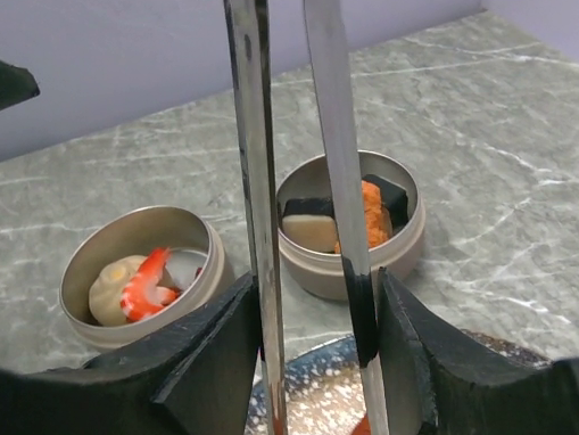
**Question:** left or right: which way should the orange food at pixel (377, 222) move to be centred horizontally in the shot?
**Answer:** Left.

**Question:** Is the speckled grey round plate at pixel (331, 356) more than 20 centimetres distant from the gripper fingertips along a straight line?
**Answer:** No.

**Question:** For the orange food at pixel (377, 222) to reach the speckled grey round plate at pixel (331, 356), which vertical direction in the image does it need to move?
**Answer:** Down.

